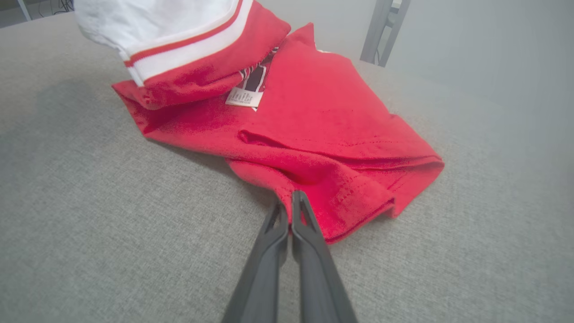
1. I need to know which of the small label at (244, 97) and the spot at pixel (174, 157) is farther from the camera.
small label at (244, 97)
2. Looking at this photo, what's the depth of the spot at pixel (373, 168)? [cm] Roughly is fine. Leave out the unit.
15
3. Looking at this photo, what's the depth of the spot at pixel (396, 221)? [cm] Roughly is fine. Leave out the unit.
14
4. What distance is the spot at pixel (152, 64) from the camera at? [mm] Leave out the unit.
133
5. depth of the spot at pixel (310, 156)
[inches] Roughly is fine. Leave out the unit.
5
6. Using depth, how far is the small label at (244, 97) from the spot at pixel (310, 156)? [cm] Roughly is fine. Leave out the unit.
9
